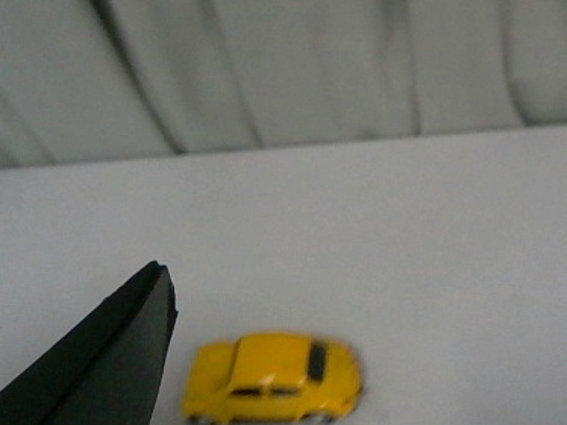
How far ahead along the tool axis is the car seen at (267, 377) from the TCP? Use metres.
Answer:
Around 0.137 m forward.
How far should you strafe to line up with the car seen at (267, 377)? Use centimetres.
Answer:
Looks like 4.7 cm left.
